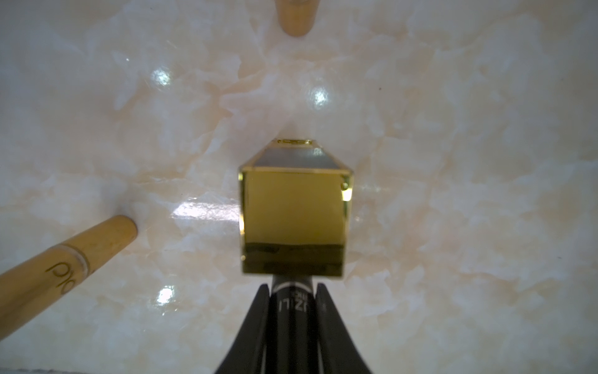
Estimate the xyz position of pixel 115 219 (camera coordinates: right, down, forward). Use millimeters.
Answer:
(-98, 21, 115)

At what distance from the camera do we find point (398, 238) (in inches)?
4.96

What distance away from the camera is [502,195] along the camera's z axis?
0.394 ft

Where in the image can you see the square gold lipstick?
(292, 220)

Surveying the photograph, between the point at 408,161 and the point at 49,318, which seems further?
the point at 49,318

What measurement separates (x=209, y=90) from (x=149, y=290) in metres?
0.123

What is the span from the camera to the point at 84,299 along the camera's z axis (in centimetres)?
13.7

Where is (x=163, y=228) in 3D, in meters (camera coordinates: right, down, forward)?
(-0.077, 0.027, 0.125)

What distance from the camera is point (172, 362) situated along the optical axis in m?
0.148

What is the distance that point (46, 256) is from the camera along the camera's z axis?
0.081 m

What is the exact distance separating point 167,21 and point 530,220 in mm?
223

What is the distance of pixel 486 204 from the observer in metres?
0.121

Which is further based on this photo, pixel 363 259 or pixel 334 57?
pixel 363 259

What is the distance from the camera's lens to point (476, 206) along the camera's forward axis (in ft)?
0.399

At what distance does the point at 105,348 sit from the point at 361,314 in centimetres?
17.8

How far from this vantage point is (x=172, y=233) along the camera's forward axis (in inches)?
4.94

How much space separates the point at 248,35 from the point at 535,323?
0.244 metres
